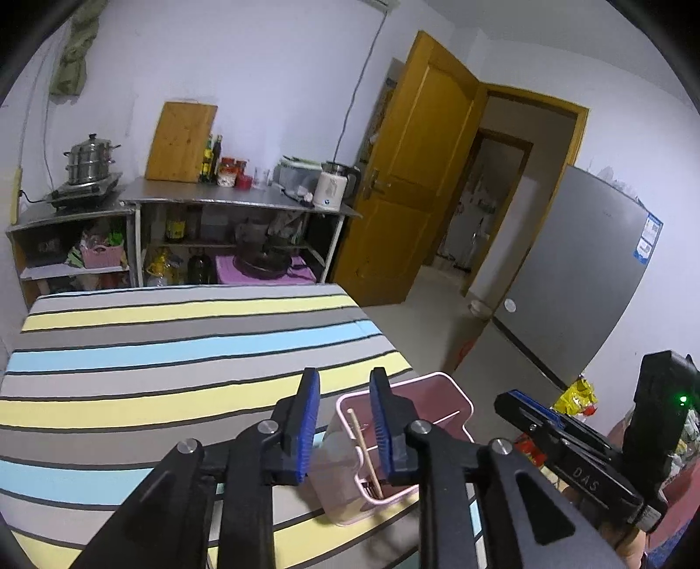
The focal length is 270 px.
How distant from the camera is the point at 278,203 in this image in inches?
45.69

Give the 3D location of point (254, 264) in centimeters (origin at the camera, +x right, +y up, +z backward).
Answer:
(-48.3, 21.7, -133.3)

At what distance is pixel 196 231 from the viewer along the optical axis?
1.279 metres

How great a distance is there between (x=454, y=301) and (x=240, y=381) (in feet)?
9.092

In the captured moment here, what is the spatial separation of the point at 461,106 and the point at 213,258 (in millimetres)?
1892

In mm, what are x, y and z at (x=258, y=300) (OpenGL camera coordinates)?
(-183, 10, -534)

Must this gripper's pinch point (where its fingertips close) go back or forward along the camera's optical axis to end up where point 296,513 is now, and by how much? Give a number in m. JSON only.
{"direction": "forward", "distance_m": 0.098}

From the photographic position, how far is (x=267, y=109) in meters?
1.167

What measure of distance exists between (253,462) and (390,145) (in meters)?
1.595

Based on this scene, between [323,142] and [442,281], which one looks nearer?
[323,142]

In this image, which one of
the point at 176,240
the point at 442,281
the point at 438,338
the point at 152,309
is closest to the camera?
the point at 152,309

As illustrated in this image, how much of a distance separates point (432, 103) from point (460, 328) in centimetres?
185.0

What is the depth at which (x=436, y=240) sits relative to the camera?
3.270 metres

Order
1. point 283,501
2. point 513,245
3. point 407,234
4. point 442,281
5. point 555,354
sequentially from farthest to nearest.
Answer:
point 442,281, point 513,245, point 407,234, point 555,354, point 283,501

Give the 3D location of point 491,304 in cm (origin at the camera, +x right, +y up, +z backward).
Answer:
(165.6, 1.7, -276.1)

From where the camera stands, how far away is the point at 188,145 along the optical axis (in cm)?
102.9

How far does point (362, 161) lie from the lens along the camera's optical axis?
65.60 inches

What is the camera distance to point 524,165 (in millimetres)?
2150

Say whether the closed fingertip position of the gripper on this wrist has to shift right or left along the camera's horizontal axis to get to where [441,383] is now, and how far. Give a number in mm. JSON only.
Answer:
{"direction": "right", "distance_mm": 109}

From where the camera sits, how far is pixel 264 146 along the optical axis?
130.5cm

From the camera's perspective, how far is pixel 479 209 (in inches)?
137.09

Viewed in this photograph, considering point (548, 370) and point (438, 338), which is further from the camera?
point (438, 338)

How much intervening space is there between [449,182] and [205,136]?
64.86 inches

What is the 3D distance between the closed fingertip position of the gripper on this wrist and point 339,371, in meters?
0.322

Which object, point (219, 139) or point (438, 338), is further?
point (438, 338)

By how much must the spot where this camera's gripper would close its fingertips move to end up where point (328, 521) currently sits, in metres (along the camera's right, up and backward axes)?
(-0.020, -0.207, -0.100)

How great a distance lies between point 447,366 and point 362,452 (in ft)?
5.717
